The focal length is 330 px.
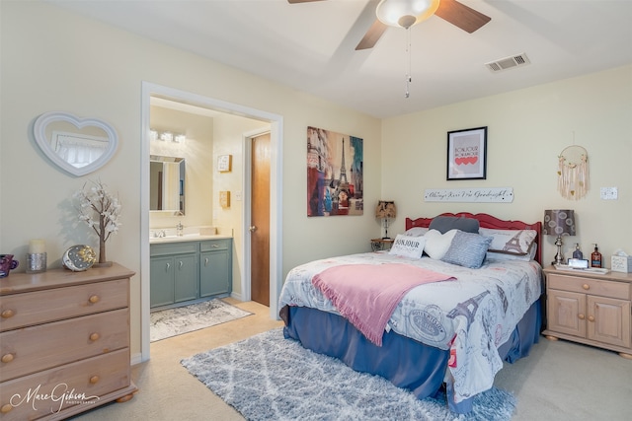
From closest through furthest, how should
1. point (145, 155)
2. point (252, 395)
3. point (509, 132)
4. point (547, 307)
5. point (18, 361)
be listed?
point (18, 361) < point (252, 395) < point (145, 155) < point (547, 307) < point (509, 132)

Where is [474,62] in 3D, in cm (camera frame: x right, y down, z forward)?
(142, -133, 298)

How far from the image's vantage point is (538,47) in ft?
8.84

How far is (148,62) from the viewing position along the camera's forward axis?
2652mm

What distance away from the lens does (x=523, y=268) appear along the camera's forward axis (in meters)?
2.97

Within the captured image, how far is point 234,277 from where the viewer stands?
4.55 metres

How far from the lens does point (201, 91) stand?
9.68 feet

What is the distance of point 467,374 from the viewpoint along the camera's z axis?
1859 millimetres

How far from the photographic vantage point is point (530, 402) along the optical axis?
2082mm

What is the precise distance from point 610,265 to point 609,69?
183 centimetres

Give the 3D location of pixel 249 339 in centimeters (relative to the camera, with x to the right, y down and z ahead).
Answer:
(-61, 118, 304)

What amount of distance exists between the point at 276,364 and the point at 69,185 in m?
1.96

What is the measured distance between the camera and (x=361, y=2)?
6.93 ft

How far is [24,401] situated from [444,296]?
2387 mm

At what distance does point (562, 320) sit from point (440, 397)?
174cm

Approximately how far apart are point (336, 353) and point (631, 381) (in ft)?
6.85

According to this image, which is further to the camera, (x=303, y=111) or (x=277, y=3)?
(x=303, y=111)

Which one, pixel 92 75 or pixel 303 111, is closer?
pixel 92 75

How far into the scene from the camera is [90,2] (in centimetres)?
220

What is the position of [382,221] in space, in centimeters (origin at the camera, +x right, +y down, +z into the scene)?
(98, 16, 492)

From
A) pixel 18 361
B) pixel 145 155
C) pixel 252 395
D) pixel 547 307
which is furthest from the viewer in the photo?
pixel 547 307

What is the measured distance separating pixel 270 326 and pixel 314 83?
2.58 meters

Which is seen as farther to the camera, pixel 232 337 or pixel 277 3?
pixel 232 337
